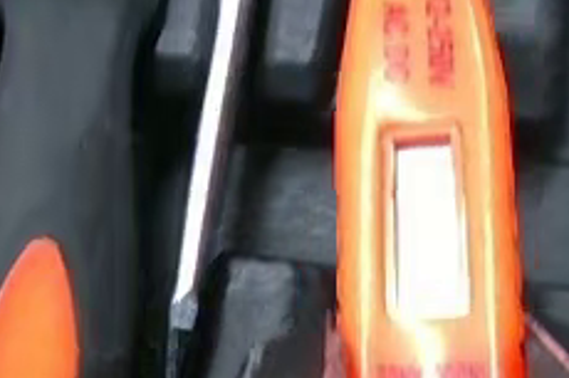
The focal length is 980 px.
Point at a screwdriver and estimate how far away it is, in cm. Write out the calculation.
Location: (429, 233)
Endpoints: (340, 231), (516, 224)
Size in the image = √((516 − 340)² + (231 − 224)²) = 176 px
Real size ≈ 1.7 cm
Distance from the camera = focal length × real size / size in the image = 980 × 1.7 / 176 = 9.5 cm
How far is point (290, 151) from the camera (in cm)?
12.7
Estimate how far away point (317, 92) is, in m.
0.120
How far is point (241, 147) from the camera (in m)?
0.128
